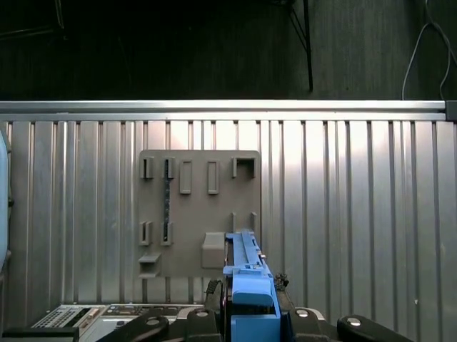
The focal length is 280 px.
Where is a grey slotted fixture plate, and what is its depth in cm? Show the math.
Position in the image: (215, 184)
Edges: (199, 151), (199, 275)
Apparent span = 275 - 151 = 124 px
True span ≈ 21.0 cm
Distance from the camera = focal length · true span / apparent span = 280 · 21.0 / 124 = 47.4 cm
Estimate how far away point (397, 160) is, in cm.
49.7
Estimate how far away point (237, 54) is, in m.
1.297
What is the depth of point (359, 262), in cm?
49.0
